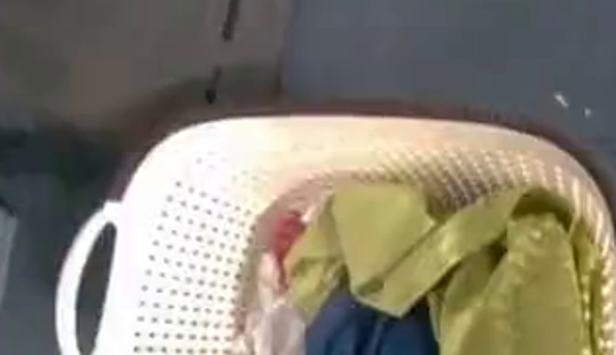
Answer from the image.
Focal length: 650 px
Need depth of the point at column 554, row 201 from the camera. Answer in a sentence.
The camera depth at the point at column 554, row 201 is 42.9cm.

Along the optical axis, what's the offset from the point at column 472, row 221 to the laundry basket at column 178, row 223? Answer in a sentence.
Subtracting the depth of the point at column 472, row 221 from that of the laundry basket at column 178, row 223 gives 7.5cm.

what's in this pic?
A white perforated basket with a looped handle, holding crumpled green, dark blue, red and whitish fabric, against a dark grey background.

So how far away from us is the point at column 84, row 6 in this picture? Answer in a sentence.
The distance between the lens and the point at column 84, row 6 is 49.8cm.

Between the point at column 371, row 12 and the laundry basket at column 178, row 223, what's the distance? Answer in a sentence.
The laundry basket at column 178, row 223 lies at a distance from the point at column 371, row 12 of about 31.0cm.

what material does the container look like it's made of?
It looks like plastic.

